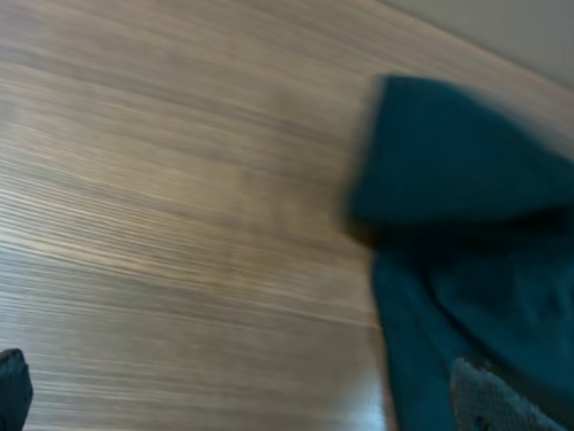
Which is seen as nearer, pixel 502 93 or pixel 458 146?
pixel 458 146

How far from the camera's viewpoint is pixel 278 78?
0.39 metres

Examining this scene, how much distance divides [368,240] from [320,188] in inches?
2.24

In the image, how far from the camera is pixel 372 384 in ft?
1.00

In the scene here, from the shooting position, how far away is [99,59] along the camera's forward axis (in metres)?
0.31

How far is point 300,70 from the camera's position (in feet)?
1.33

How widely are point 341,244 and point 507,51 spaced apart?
40.0 centimetres

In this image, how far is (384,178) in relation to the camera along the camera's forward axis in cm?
35.2

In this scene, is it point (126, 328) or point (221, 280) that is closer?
point (126, 328)

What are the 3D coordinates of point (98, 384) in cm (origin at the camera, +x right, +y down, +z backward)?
(-10.4, 9.3, -22.8)

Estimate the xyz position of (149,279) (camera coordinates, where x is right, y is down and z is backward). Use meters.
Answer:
(-0.086, 0.040, -0.264)

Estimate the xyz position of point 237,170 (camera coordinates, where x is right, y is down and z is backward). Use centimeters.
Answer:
(-3.8, -3.4, -32.7)

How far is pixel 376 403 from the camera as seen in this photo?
0.986 ft

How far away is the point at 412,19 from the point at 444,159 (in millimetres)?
263

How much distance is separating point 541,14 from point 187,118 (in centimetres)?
44.0

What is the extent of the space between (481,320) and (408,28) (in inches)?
13.13

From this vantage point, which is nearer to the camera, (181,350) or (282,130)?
(181,350)

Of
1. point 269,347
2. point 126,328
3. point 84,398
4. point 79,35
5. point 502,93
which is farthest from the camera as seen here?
point 502,93

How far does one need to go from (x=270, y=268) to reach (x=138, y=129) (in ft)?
0.45

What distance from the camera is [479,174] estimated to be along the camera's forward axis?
0.34 m

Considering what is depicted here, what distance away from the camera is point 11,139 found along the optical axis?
0.26m

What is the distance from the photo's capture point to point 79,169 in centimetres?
27.2

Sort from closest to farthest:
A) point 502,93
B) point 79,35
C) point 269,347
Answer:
point 269,347 < point 79,35 < point 502,93
